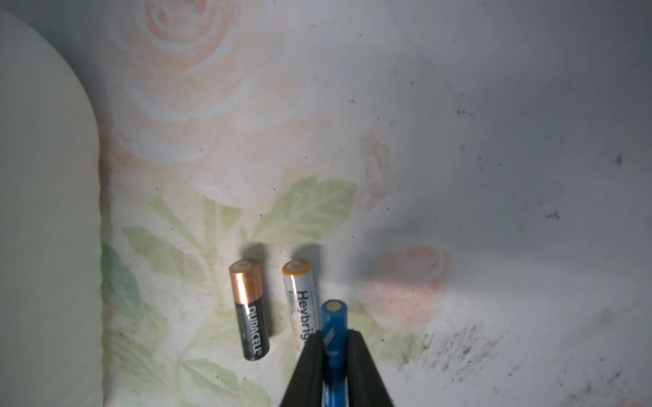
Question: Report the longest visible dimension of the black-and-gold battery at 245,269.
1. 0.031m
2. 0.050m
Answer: 2. 0.050m

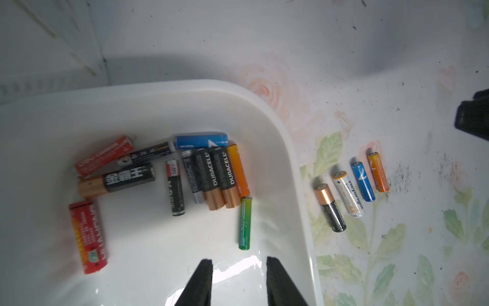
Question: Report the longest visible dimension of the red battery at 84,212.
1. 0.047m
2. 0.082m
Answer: 1. 0.047m

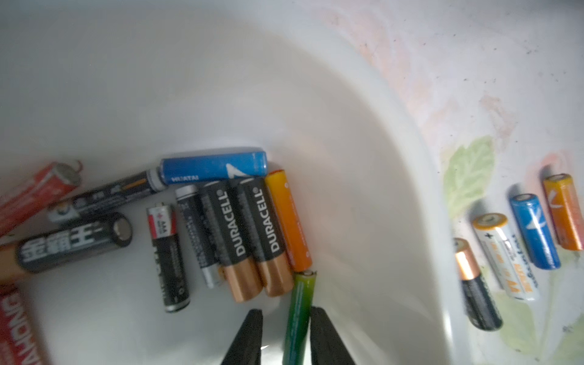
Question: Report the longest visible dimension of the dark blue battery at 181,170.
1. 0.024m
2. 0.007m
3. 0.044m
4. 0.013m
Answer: 3. 0.044m

